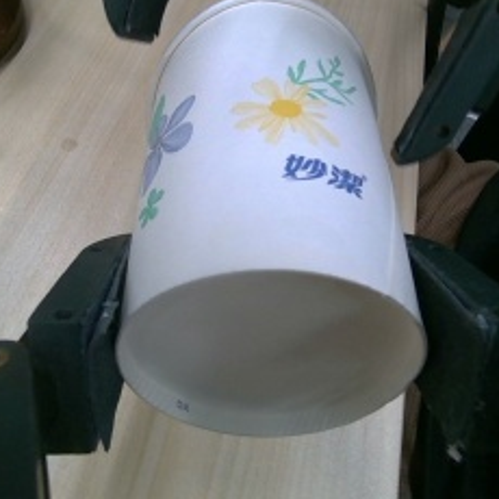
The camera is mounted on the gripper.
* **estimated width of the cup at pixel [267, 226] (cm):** 4.4
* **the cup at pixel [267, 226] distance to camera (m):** 0.064
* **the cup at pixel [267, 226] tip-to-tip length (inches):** 3.5
